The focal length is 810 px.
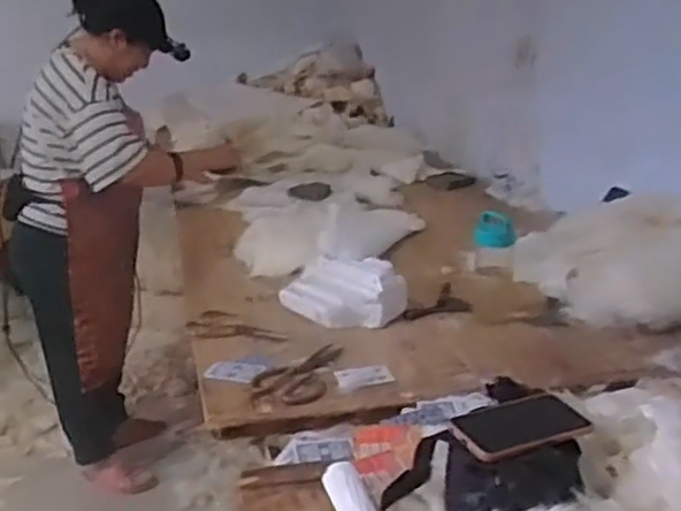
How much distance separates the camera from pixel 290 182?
2.431 metres

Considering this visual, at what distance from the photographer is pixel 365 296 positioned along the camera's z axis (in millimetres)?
1474

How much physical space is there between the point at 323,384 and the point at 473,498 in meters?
0.400

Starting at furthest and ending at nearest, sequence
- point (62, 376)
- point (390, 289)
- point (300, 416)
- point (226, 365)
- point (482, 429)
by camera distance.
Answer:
point (62, 376) > point (390, 289) > point (226, 365) > point (300, 416) > point (482, 429)

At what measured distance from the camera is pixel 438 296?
5.268 ft

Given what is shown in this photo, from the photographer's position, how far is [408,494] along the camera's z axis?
971 mm

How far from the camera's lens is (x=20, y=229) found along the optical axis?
245.4cm

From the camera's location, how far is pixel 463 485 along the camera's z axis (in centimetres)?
96.3

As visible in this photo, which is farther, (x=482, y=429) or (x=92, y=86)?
(x=92, y=86)

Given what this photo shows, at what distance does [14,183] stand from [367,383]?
1.579 m

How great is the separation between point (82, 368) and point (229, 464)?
26.12 inches

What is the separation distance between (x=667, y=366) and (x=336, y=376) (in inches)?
21.96

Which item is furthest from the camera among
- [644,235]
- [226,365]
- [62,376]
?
[62,376]

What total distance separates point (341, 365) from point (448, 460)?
1.145 feet

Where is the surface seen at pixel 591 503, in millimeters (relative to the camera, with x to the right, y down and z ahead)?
(275, 273, 913)

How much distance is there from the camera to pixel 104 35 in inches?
93.44

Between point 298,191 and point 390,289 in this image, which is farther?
point 298,191

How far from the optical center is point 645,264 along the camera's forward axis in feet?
5.286

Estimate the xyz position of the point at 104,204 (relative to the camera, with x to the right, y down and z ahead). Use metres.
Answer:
(-0.701, -0.152, 2.366)

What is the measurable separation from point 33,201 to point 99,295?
343 millimetres

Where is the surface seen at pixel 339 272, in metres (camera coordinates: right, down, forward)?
(-0.002, 0.032, 1.558)

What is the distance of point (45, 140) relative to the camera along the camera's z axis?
2303 mm

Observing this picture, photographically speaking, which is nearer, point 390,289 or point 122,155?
point 390,289
